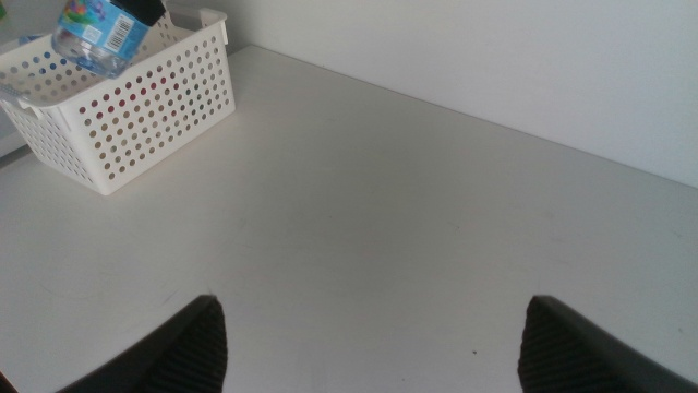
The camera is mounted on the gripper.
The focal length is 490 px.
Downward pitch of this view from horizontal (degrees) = 40
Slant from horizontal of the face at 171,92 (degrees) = 83
